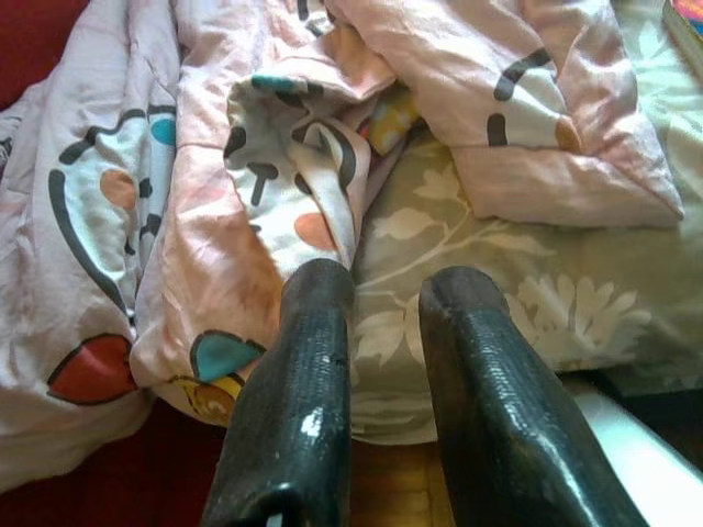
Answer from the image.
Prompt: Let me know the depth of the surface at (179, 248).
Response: The depth is 29.7 cm.

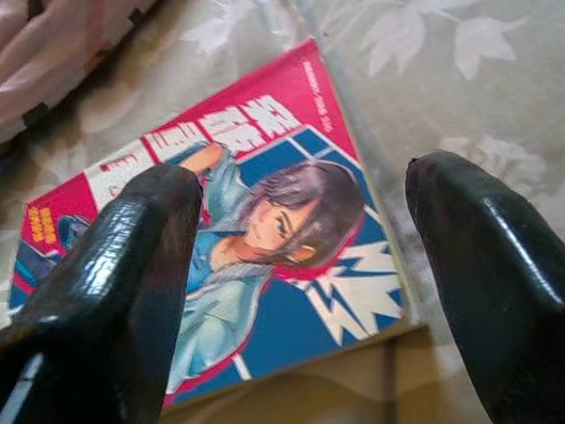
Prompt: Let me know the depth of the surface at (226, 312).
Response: The depth is 15.9 cm.

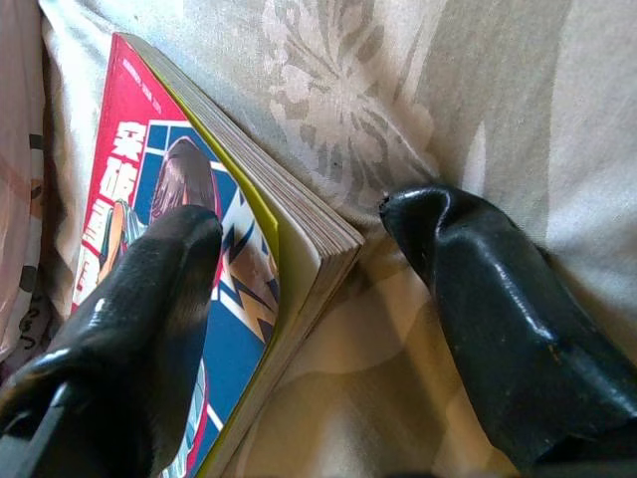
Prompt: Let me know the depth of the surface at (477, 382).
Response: The depth is 7.8 cm.

